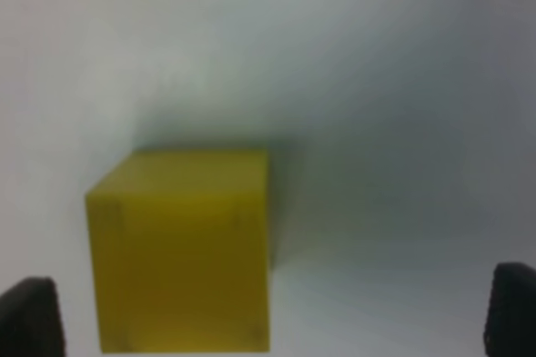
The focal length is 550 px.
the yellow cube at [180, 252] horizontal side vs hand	Left.
